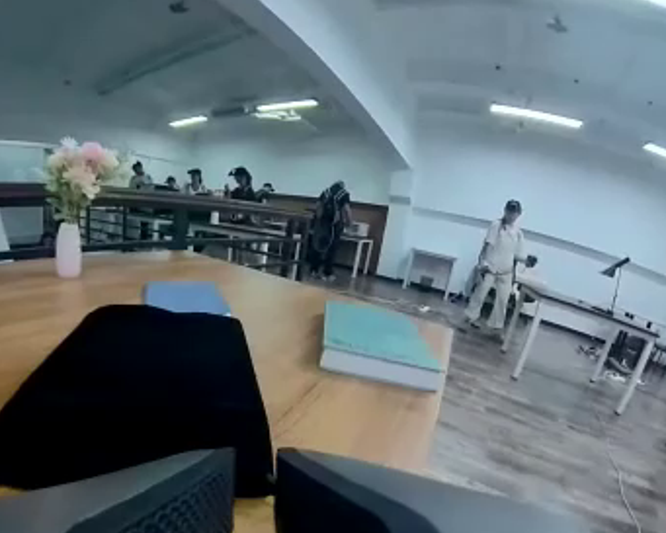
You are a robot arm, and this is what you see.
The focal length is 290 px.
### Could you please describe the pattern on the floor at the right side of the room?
Greyish wood-plank grain

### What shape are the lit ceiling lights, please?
Long, thin rectangles

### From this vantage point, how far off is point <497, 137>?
Approx. 14.5 ft.

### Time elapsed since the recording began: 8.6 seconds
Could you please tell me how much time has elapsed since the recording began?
8.6 seconds have elapsed since the recording began.

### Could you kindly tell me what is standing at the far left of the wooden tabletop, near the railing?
A vase of flowers

